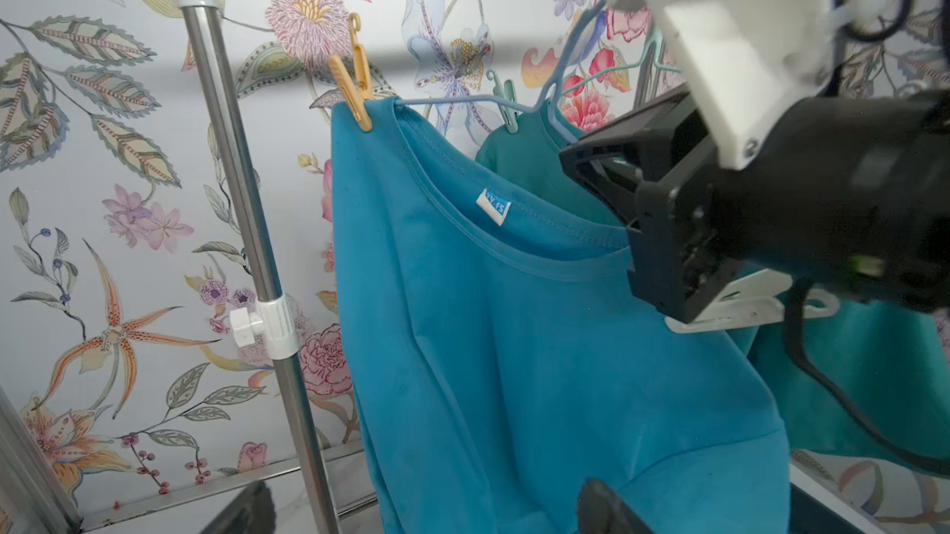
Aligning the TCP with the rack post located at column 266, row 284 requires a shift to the left.
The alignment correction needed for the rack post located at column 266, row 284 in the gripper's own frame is 0.13 m to the left and 0.05 m down.
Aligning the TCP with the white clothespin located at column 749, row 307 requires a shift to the right.
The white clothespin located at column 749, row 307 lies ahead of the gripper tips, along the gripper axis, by 0.09 m.
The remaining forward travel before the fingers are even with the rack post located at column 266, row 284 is 0.21 m.
